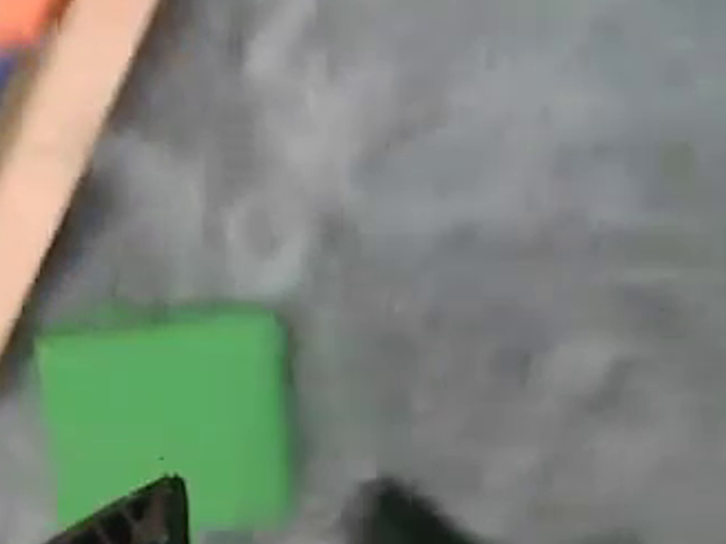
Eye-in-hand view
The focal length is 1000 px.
> What's the z-distance of the green square at x=169, y=412 from the camera in centimetres? Tell me briefly.
14.6 cm or so.
> Quick one: depth of pixel x=527, y=306 in centimetres? Answer in a sentence.
Pixel x=527, y=306 sits about 15.9 cm away.
> Is it more than 10 cm from the camera to pixel x=656, y=171? True or false?
true
> how far away is pixel x=348, y=476 from the camera in this shot
(Unit: centimetres) Tell me briefly.
Approximately 16.3 cm.
> How far into the scene is pixel x=295, y=350, counting from the camera in centimetres? Tell me briefly.
Somewhere near 15.6 cm.
